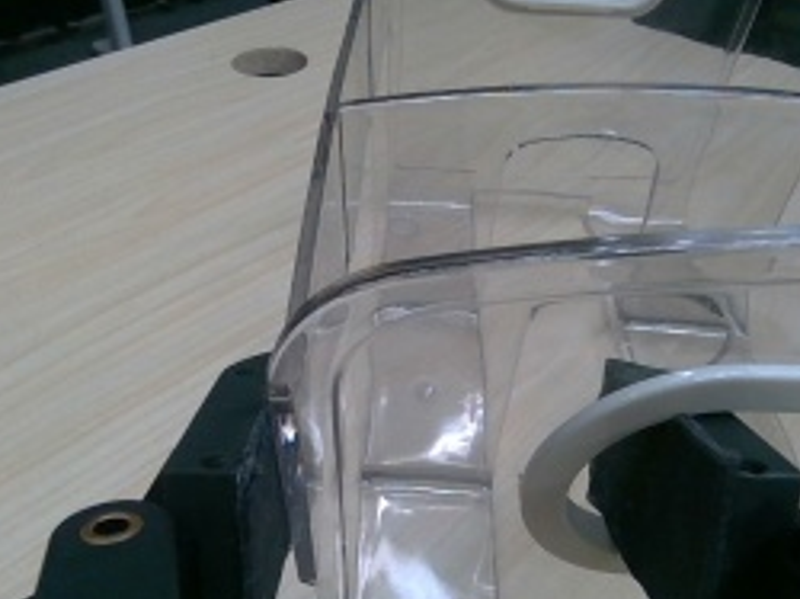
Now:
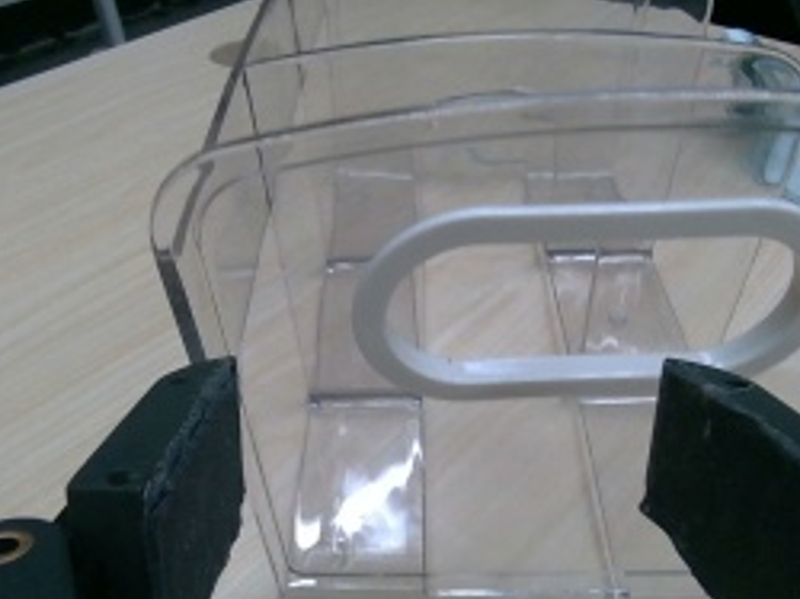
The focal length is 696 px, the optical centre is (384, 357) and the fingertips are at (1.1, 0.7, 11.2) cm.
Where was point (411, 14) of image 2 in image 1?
[481, 38]
